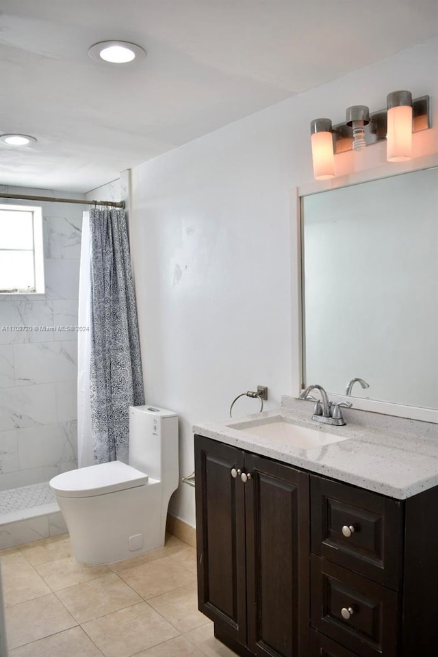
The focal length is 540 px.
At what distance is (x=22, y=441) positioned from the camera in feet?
13.5

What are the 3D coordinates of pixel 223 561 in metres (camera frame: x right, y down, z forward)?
(0.02, 0.93, 2.15)

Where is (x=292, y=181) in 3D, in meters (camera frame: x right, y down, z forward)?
(0.33, -0.66, 2.42)

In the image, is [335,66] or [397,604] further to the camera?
[335,66]

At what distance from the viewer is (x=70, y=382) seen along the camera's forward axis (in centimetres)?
434

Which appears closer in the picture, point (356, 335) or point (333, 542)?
point (333, 542)

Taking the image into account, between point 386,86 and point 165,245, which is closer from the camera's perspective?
point 386,86

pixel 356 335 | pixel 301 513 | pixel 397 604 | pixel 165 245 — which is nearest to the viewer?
pixel 397 604

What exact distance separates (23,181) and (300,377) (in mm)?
2676

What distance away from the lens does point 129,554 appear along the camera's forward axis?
3.12 meters

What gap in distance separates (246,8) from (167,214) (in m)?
1.76

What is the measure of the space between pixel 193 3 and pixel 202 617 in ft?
8.11

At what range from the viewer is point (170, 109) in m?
2.52

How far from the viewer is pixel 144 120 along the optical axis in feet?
8.72

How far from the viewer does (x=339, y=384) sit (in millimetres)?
2271

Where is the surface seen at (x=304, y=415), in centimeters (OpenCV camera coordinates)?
(37, 38, 236)

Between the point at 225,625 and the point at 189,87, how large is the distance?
220 cm

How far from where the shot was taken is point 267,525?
192cm

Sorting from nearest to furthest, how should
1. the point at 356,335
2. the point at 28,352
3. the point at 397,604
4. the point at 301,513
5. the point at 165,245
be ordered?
the point at 397,604
the point at 301,513
the point at 356,335
the point at 165,245
the point at 28,352

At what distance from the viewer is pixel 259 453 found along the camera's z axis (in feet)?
6.32

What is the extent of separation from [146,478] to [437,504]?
190 centimetres

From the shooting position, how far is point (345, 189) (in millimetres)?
2195

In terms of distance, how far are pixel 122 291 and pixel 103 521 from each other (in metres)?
1.46
